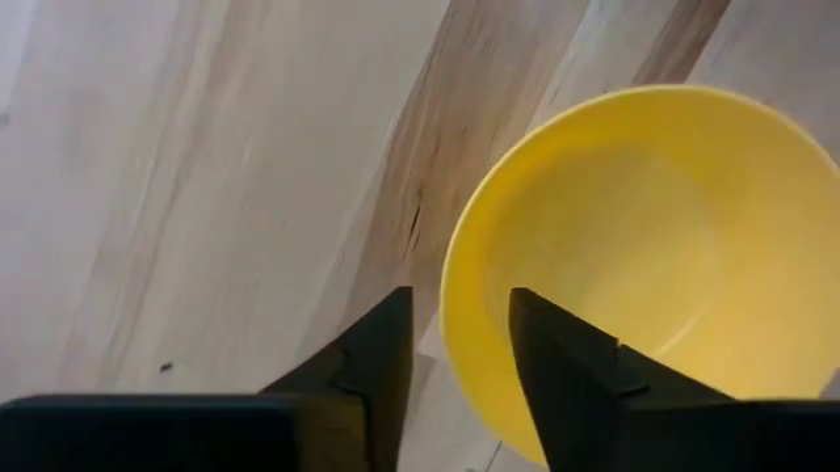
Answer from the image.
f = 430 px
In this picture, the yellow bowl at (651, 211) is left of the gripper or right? right
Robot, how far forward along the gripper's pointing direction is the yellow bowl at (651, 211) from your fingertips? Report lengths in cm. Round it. about 6 cm
